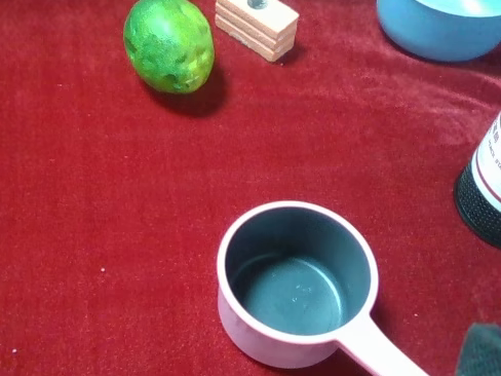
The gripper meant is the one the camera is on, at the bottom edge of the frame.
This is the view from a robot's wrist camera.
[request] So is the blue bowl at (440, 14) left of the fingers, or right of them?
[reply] right
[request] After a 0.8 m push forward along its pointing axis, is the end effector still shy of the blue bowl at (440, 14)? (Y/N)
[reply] N
